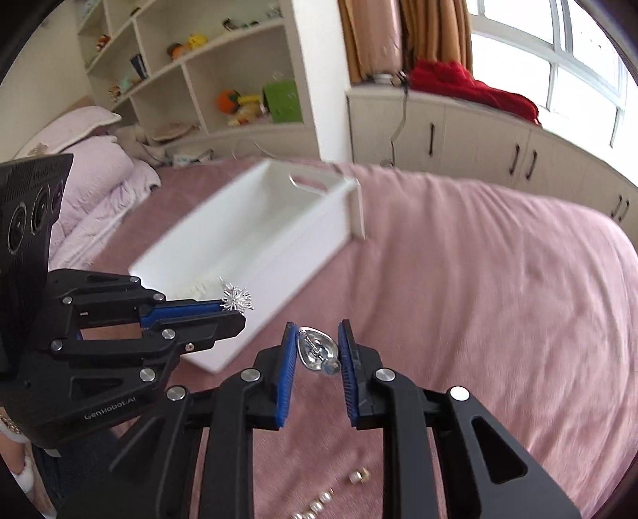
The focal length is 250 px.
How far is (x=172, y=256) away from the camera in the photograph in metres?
0.317

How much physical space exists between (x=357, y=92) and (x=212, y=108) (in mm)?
515

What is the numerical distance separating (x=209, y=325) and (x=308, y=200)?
0.302 metres

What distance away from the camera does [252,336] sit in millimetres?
287

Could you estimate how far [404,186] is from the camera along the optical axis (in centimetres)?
42.6

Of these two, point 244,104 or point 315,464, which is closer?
point 315,464

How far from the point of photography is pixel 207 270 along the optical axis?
375mm

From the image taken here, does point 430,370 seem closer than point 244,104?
Yes

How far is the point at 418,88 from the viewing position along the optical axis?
2.218 feet

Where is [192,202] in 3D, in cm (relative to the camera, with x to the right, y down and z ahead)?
(-30.1, -15.1, 51.5)

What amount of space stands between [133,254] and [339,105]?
0.756 m

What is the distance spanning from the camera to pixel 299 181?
39.3cm

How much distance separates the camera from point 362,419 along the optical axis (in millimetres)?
66

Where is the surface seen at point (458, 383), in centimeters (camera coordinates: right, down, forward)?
(14.5, 12.2, 20.4)

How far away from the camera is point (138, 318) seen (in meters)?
0.116

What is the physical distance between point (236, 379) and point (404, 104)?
3.018 ft

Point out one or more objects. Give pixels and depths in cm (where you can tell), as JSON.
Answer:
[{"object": "pink bedspread", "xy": [477, 279], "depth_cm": 27.1}, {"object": "pearl strand", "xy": [320, 505]}, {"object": "clear teardrop crystal earring", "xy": [320, 351]}]

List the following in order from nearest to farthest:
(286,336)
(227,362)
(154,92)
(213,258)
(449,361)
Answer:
(286,336) → (449,361) → (227,362) → (213,258) → (154,92)
